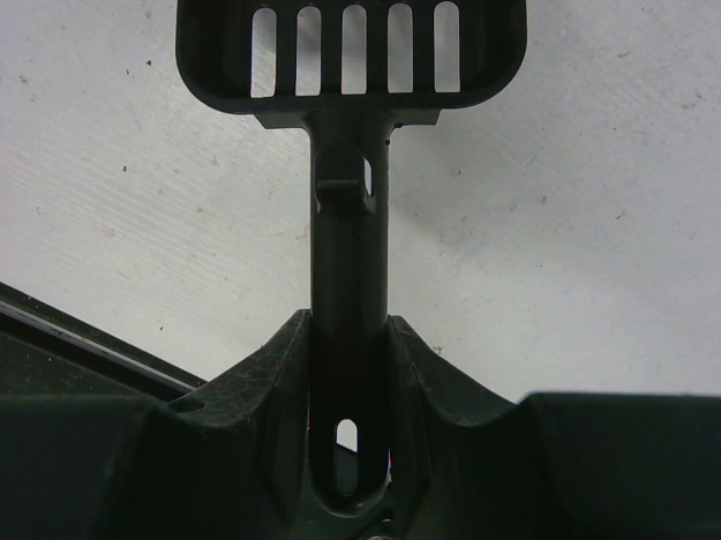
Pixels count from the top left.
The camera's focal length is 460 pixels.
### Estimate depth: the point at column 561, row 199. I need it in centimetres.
Around 20.8cm

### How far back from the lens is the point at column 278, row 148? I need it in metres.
Around 0.201m

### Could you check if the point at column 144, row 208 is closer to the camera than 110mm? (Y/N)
N

